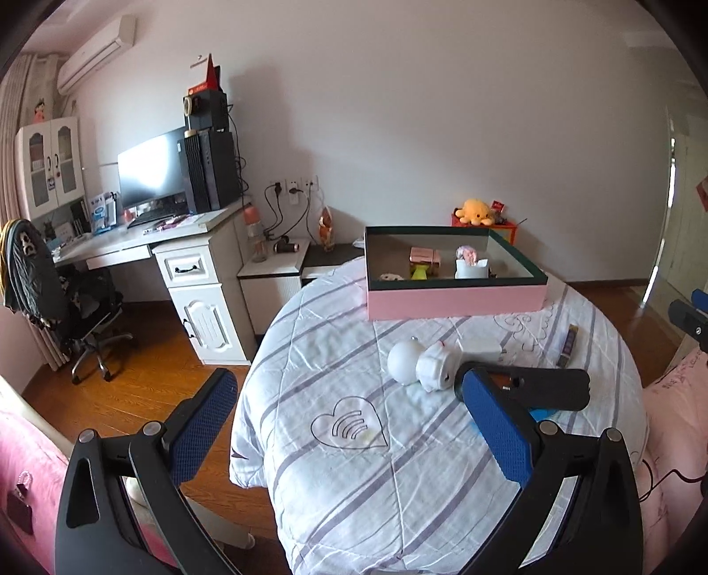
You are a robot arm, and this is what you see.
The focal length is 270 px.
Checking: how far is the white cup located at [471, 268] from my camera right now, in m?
0.378

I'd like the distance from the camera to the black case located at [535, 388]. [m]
0.203

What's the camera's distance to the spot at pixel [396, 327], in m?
0.351

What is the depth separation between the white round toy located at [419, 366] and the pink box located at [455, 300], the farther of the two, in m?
0.106

